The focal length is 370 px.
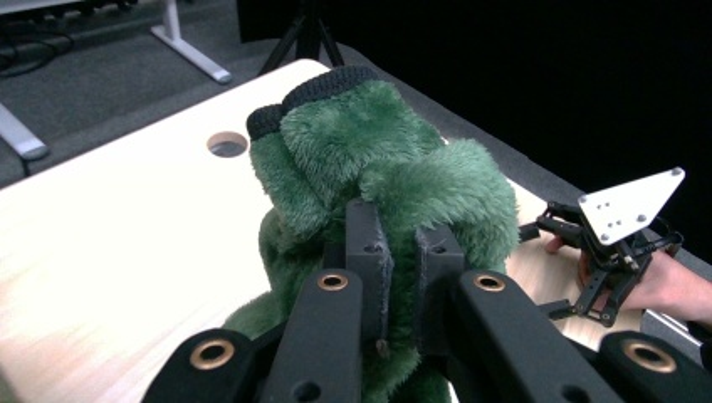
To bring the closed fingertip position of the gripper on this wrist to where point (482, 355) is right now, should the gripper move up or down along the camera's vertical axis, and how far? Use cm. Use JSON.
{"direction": "down", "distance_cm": 1.8}

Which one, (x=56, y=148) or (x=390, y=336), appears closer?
(x=390, y=336)

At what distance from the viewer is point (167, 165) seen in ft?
1.371

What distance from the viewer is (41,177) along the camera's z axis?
37.4 centimetres

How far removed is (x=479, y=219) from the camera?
0.093 m

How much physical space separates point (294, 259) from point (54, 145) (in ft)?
4.751

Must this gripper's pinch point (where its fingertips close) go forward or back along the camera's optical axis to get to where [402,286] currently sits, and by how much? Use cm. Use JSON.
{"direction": "back", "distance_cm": 2.4}

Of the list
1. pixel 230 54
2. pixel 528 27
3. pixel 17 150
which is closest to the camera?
pixel 528 27

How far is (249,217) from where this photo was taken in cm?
39.6

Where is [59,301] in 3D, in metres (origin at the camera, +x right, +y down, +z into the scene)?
(-0.249, 0.084, 0.304)

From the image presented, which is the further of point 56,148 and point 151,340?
point 56,148

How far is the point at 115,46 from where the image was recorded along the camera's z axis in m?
1.569

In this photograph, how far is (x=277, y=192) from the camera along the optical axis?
0.119 metres

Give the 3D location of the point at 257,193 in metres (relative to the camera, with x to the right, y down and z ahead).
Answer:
(-0.113, -0.009, 0.420)

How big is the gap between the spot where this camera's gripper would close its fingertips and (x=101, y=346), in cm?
29.7

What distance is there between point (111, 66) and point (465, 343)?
1.846m

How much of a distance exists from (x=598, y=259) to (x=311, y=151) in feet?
1.186

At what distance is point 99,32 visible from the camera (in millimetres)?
1606

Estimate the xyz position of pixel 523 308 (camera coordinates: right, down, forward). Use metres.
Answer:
(0.030, 0.019, 0.065)

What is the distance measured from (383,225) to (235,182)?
14.20 inches

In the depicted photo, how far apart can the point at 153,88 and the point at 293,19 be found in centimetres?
63.6

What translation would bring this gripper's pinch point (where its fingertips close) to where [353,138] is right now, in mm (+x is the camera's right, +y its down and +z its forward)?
(-10, -28, 7)

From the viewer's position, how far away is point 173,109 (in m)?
1.405

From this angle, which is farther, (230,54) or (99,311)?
(230,54)

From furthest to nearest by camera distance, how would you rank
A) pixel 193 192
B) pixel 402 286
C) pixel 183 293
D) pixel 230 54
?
pixel 230 54, pixel 193 192, pixel 183 293, pixel 402 286

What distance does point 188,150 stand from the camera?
1.442 feet

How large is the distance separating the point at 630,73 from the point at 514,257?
582mm
